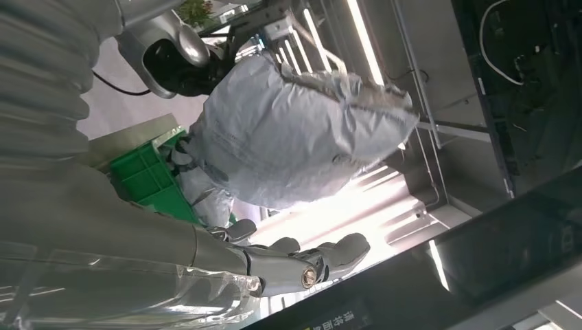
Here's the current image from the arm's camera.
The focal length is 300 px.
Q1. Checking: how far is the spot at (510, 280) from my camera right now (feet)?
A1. 1.2 feet.

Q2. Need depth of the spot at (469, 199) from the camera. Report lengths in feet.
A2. 11.0 feet.

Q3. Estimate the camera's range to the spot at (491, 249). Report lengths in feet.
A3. 1.4 feet.

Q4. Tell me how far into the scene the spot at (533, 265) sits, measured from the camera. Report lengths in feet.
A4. 1.2 feet.

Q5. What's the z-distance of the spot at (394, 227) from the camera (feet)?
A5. 12.5 feet.

